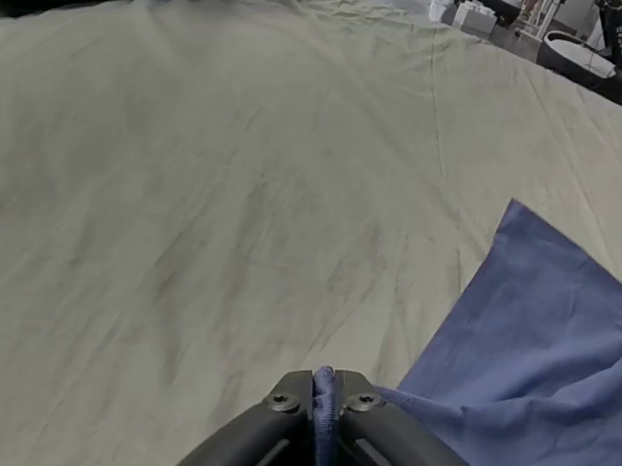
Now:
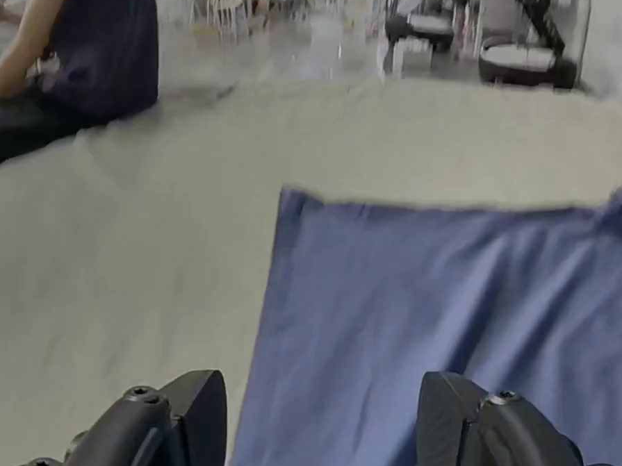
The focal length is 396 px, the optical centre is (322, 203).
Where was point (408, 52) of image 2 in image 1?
[473, 14]
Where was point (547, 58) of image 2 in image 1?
[610, 68]
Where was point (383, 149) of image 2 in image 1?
[472, 109]
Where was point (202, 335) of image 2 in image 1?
[278, 271]
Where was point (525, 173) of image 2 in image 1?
[600, 182]
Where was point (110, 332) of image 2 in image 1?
[159, 241]
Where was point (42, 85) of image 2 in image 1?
out of view
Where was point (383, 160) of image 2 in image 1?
[472, 121]
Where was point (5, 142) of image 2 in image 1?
out of view
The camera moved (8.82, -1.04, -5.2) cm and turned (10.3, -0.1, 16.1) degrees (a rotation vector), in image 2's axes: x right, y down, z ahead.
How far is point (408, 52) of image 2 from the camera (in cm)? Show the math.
In image 1: (473, 14)
Lens distortion: too large to triangulate
Depth ≈ 320.6 cm
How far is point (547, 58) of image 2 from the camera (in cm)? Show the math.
In image 1: (610, 68)
Lens distortion: too large to triangulate
Depth ≈ 233.5 cm
